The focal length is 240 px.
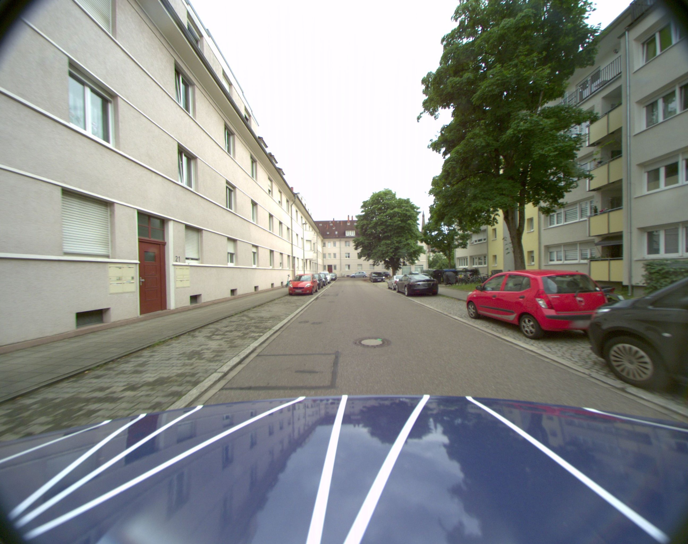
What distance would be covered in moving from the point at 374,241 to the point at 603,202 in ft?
107

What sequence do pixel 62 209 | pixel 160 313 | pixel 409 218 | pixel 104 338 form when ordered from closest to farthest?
pixel 62 209 < pixel 104 338 < pixel 160 313 < pixel 409 218

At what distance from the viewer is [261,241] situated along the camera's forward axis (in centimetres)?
1769

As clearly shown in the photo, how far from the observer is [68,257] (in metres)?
5.56

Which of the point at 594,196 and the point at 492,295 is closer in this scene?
the point at 492,295

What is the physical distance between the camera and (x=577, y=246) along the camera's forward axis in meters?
16.4

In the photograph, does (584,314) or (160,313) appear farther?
(160,313)

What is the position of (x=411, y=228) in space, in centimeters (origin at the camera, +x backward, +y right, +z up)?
(-4242, 1162, 816)

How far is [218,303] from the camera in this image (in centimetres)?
1156

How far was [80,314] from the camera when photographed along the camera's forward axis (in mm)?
5652

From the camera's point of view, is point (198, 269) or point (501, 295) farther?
point (198, 269)

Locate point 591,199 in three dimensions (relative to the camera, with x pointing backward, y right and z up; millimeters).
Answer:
(-15387, 15695, 4789)

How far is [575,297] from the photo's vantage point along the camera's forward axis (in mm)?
5204

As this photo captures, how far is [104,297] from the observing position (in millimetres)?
6224

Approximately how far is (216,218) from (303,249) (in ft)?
74.2

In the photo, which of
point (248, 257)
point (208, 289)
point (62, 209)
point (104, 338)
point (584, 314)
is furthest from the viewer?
point (248, 257)

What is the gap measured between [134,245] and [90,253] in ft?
4.12

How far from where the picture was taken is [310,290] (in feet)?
53.7

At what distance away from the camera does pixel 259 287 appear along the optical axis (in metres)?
17.2

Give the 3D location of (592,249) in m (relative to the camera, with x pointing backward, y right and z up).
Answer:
(-15.45, 15.78, 1.64)

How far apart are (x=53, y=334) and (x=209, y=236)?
6.57m

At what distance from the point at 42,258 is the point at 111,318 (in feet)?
6.68

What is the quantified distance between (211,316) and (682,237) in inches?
727
